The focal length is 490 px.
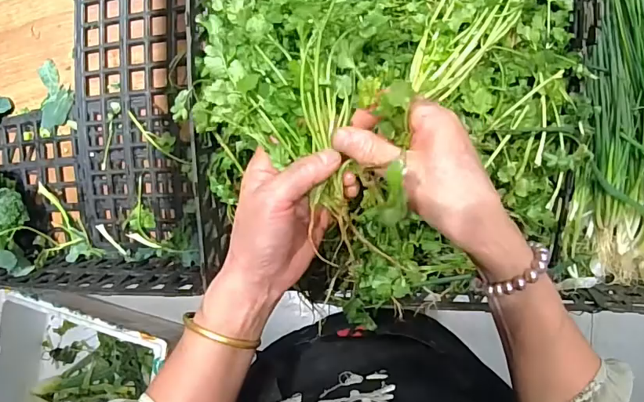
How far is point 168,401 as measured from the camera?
0.33 m

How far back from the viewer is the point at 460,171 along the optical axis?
11.36 inches

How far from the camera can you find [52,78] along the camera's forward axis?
541 mm

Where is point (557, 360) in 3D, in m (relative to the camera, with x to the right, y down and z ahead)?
(0.164, 0.102, 0.291)

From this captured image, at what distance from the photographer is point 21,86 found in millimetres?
553

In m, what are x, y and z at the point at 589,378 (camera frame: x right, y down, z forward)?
(0.194, 0.117, 0.290)

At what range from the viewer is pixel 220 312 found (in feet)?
1.09

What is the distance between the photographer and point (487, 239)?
285 millimetres

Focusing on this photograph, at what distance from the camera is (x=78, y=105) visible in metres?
0.54

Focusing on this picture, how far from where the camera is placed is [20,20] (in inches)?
20.76

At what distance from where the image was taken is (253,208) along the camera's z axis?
0.33 metres

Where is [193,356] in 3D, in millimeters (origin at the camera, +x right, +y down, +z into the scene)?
(-94, 111, 331)
